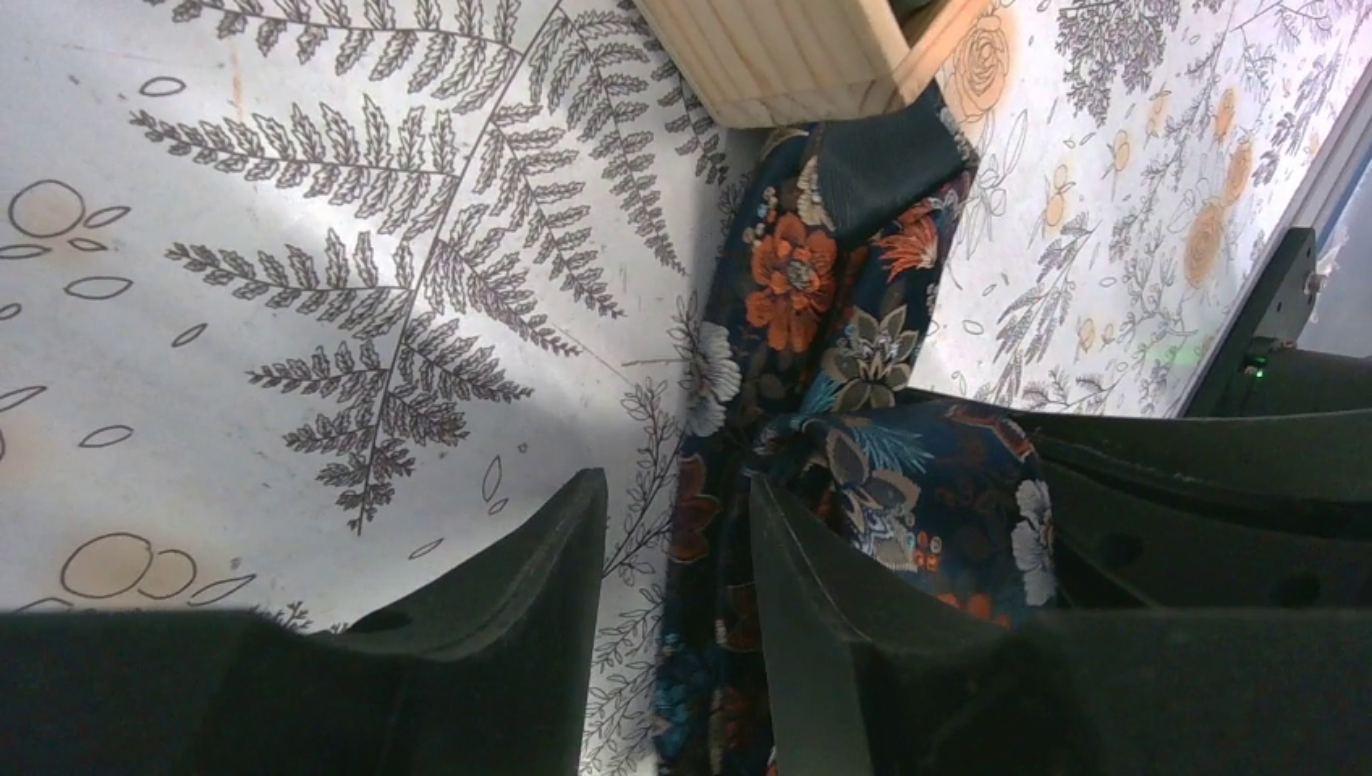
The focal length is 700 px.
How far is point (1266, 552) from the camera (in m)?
0.113
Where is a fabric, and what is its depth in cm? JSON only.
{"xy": [911, 472], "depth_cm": 13.1}
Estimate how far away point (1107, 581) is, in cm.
13.4
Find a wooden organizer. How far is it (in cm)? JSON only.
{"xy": [783, 60], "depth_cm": 11.9}
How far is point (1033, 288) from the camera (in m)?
0.242
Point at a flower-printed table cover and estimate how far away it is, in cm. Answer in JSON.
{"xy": [369, 206], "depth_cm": 11.4}
